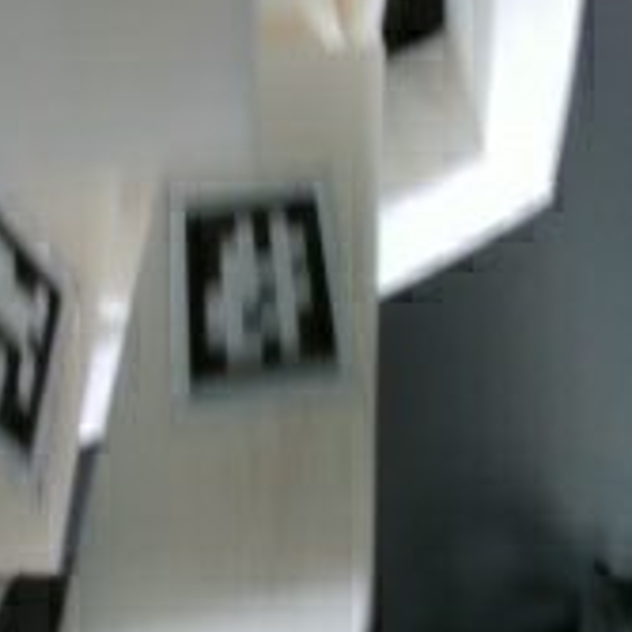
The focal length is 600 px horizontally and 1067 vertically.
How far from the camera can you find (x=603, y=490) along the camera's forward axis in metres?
0.33

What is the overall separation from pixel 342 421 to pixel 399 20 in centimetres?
9.7

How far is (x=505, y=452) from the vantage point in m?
0.29

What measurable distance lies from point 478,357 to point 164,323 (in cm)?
19.3

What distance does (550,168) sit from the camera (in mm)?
152

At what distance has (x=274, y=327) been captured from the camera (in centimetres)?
7.6

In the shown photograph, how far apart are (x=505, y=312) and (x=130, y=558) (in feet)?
0.64

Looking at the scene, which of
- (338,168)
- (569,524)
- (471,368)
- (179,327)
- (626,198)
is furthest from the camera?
(569,524)

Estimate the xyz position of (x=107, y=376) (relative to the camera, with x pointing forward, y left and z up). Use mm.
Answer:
(148, 52, -9)

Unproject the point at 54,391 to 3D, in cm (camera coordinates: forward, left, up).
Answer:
(10.0, 4.4, -0.7)

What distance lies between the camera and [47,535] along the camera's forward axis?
95 millimetres

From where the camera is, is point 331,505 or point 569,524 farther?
point 569,524

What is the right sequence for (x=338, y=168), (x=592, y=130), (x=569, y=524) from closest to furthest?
(x=338, y=168)
(x=592, y=130)
(x=569, y=524)

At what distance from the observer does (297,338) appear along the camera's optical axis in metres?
0.08

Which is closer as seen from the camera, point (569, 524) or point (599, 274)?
point (599, 274)

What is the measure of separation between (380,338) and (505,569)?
0.577ft

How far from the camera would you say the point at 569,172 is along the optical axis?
0.669 feet

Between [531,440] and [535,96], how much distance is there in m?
0.17

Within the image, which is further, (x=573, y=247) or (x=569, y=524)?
(x=569, y=524)

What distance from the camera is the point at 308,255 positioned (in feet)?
0.26

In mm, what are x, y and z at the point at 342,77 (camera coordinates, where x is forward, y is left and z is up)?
(101, -4, 23)

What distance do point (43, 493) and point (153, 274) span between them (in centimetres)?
3.7

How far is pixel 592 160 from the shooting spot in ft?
0.67
